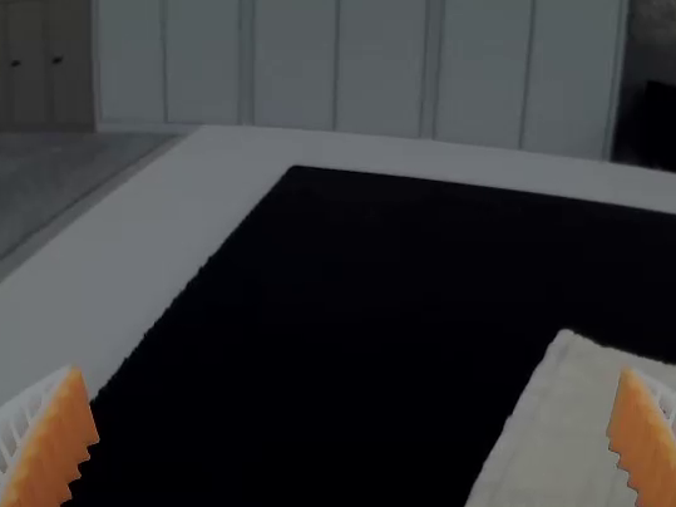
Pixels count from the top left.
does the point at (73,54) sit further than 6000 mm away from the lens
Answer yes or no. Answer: no
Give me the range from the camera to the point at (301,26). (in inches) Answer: 132.5 in
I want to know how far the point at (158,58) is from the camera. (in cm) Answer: 357.3 cm
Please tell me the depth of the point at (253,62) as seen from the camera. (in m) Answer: 3.493 m
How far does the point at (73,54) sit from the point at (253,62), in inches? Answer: 45.4 in
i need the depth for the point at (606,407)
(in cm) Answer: 44.5 cm
